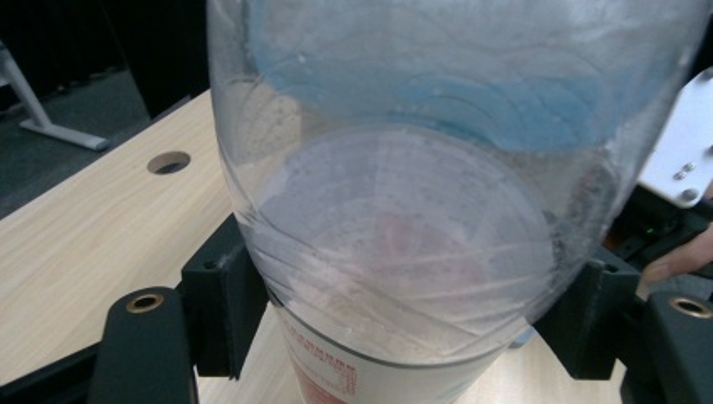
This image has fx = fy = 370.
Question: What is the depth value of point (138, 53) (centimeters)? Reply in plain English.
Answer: The range from the camera to point (138, 53) is 134.1 cm.

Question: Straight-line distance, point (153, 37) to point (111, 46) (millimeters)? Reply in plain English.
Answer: As the crow flies, point (153, 37) to point (111, 46) is 1129 mm.

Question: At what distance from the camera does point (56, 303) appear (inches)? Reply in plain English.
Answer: Along the camera's viewing axis, point (56, 303) is 11.6 in out.

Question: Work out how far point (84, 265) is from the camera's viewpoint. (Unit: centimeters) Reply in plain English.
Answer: In camera coordinates, point (84, 265) has a depth of 32.3 cm.

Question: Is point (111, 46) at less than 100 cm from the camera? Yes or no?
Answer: No

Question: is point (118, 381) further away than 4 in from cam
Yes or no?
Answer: No

